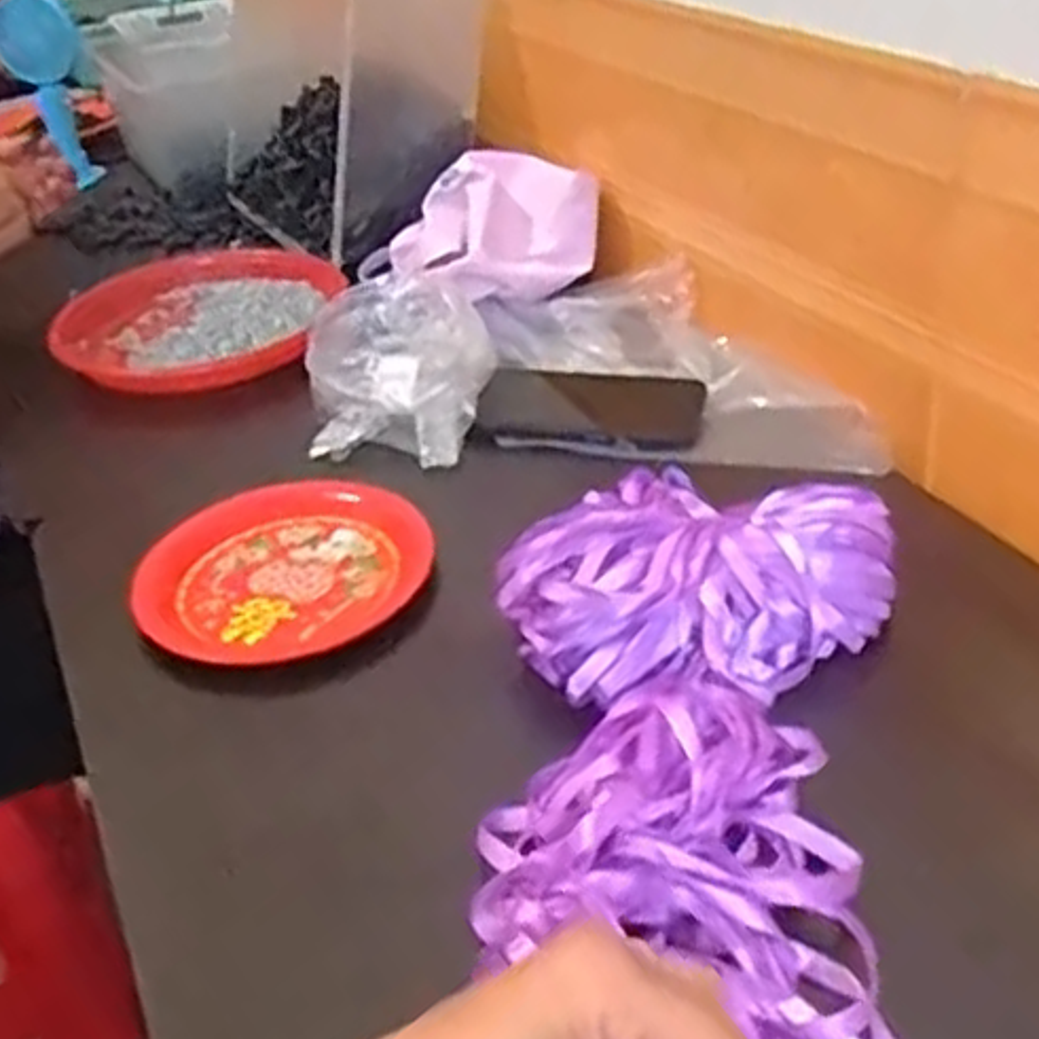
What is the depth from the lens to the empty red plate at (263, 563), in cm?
72.4
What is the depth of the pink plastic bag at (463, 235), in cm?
105.3
